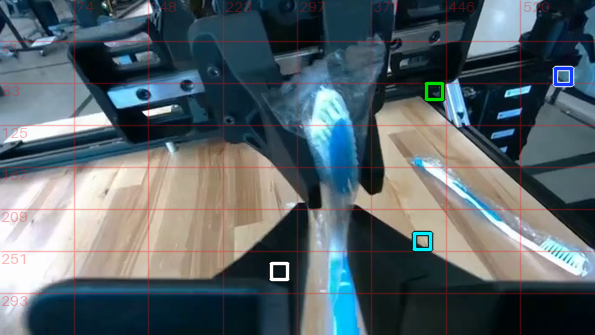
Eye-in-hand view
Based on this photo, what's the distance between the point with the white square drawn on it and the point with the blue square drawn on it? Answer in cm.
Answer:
They're about 271.1 centimetres apart.
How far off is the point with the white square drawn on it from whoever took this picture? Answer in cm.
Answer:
Approximately 6.1 centimetres.
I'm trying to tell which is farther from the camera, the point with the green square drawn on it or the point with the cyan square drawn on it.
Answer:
The point with the green square drawn on it is more distant.
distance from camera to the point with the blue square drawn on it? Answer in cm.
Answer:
That's 200.1 centimetres.
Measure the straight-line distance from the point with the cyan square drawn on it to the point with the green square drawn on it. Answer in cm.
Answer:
Around 30.4 centimetres, point to point.
